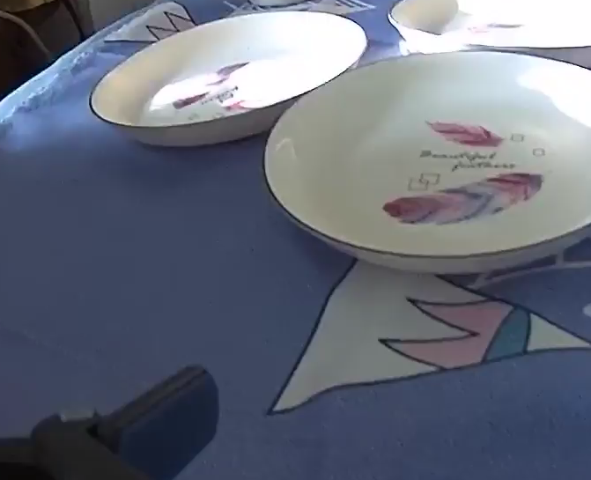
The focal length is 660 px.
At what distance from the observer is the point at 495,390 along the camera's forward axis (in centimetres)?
20.6

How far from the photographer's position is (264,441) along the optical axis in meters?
0.212

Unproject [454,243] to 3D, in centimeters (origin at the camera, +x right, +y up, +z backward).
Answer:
(6.3, -0.2, -25.6)

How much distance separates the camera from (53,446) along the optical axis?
86 mm

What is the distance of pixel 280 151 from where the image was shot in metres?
0.303

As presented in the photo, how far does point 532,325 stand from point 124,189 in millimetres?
231

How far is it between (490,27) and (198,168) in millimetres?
239

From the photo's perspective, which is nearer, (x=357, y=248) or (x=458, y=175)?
(x=357, y=248)

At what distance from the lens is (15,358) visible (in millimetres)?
269

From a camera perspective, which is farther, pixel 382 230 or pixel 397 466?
pixel 382 230

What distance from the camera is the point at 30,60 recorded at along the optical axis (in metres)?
0.687

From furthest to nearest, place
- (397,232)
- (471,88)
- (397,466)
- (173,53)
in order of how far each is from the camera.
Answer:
(173,53)
(471,88)
(397,232)
(397,466)

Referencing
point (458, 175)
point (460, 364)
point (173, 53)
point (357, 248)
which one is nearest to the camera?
point (460, 364)

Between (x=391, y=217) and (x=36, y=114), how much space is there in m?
0.317

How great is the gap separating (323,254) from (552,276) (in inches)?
3.78

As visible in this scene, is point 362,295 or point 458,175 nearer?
point 362,295

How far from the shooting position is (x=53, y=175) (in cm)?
38.8

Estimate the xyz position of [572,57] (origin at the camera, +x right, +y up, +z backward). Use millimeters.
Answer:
(157, 106, -343)

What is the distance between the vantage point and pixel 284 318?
0.256 meters

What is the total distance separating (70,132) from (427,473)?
0.342m

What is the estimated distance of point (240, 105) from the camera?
0.404 m

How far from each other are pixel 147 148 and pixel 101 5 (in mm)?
434

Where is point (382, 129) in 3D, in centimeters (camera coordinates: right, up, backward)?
(4.5, 5.7, -33.7)
